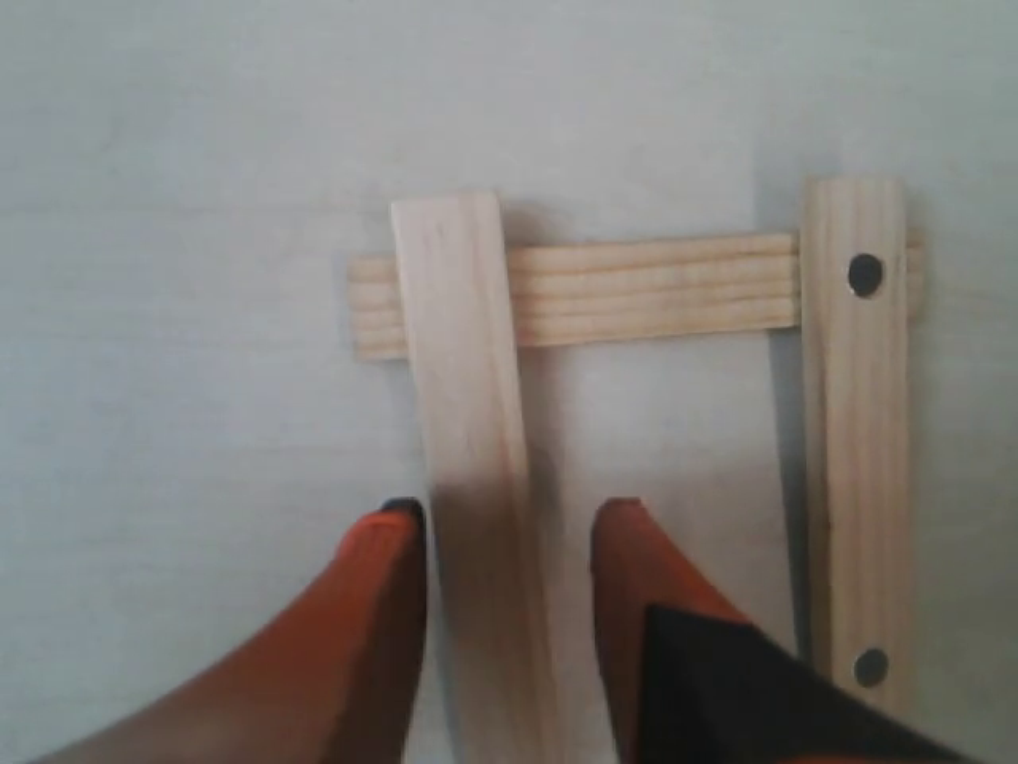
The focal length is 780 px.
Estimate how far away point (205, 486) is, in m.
0.126
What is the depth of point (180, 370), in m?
0.125
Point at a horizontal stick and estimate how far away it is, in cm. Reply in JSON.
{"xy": [581, 293], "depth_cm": 12.9}
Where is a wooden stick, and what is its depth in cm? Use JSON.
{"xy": [450, 250], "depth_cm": 11.7}
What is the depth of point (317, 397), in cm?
13.0
